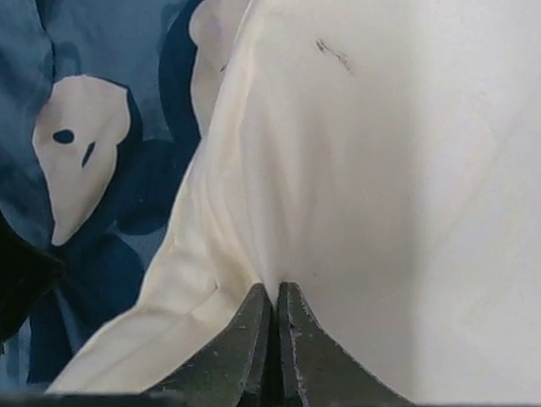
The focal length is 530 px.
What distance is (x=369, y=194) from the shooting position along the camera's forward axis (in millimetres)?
218

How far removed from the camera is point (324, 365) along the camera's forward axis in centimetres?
8.8

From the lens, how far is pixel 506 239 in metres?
0.234

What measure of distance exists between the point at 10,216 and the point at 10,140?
55 mm

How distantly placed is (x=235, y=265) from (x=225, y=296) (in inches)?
0.41

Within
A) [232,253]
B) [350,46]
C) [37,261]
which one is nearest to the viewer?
[232,253]

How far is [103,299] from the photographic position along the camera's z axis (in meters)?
0.356

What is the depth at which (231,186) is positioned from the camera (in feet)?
0.543

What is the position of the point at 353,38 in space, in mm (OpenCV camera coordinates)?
(34, -67, 219)

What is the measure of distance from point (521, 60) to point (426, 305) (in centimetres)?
11.7

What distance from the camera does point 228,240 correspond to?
162 mm

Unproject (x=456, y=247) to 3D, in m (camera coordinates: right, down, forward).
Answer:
(0.083, 0.020, 0.233)

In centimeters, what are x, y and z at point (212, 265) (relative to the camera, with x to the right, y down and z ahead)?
(-1.8, 1.9, 16.5)

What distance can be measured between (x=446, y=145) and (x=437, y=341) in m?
0.086

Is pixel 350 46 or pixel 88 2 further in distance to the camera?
pixel 88 2

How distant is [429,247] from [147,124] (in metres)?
0.211

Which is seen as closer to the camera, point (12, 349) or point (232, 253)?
point (232, 253)

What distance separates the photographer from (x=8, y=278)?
292 millimetres

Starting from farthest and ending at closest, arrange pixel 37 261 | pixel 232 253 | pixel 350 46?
pixel 37 261 → pixel 350 46 → pixel 232 253

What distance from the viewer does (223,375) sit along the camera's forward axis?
83 millimetres

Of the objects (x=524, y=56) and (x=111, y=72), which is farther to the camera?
(x=111, y=72)

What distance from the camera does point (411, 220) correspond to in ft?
0.747

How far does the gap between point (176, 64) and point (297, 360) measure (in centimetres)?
30.1
